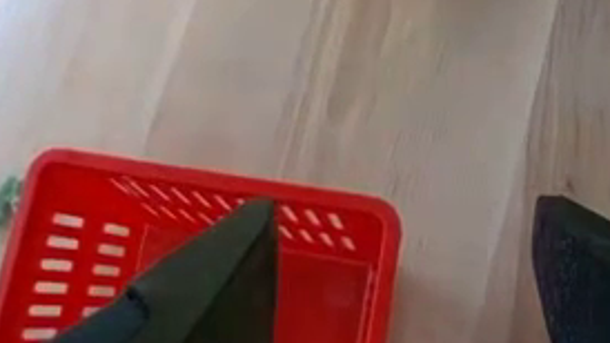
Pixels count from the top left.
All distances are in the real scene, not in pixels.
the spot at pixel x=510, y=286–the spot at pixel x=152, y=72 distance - 15.7 cm.
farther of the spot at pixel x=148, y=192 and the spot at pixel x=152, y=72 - The spot at pixel x=152, y=72.
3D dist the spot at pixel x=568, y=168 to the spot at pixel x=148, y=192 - 14.0 cm.
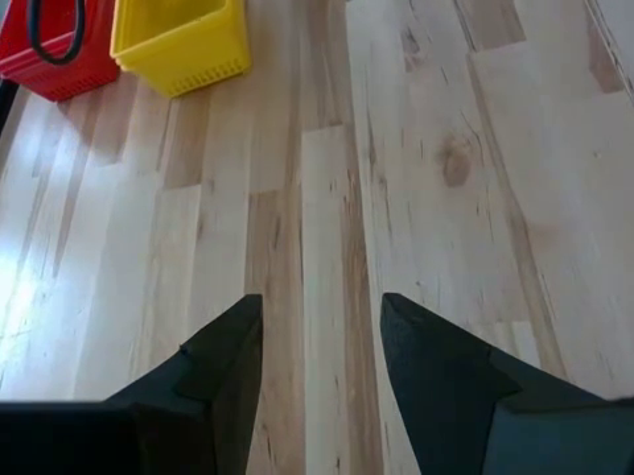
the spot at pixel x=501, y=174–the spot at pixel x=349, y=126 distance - 12.0 cm.
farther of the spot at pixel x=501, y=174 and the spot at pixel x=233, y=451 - The spot at pixel x=501, y=174.
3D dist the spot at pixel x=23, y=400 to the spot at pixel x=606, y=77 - 48.8 cm.
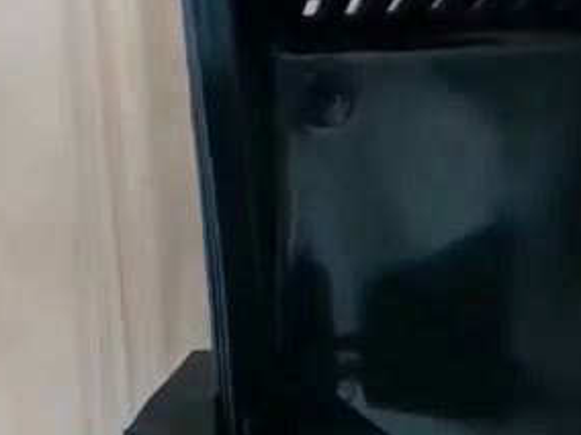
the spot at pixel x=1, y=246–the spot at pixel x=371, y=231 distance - 8.1 cm.
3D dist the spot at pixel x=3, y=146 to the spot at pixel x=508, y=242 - 10.9 cm.
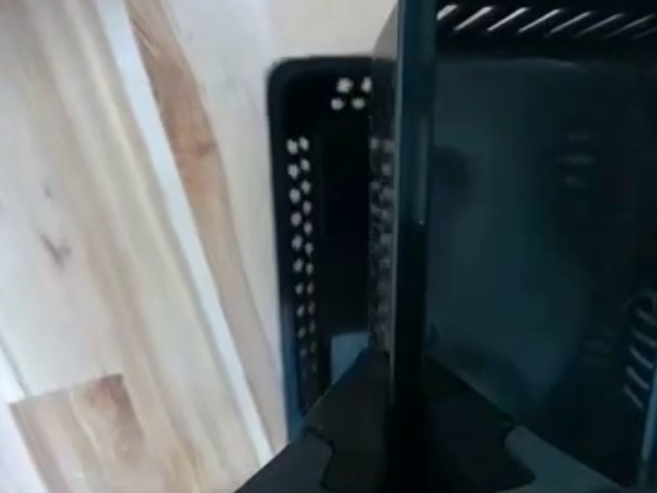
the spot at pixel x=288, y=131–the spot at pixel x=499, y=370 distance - 11.1 cm.
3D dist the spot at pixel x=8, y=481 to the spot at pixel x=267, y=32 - 19.8 cm.
